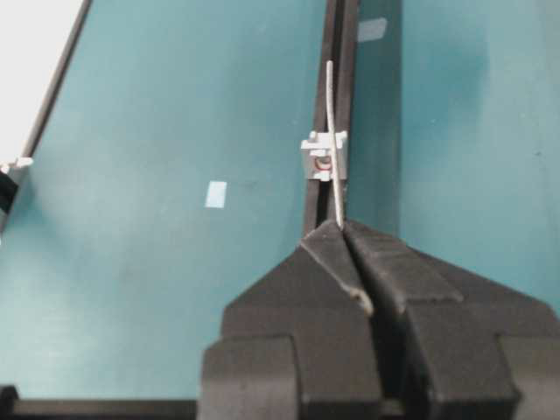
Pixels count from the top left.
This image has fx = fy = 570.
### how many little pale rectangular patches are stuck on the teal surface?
two

### How far is the point at (83, 347) from where the picture was taken? No need to be exact.
Approximately 300 millimetres.

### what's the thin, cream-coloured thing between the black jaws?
looks like a wire

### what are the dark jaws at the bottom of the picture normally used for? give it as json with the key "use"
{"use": "gripping and holding objects"}

### Between the fitting seen at (323, 157) and the point at (478, 300), what's closest to the camera?
The point at (478, 300).

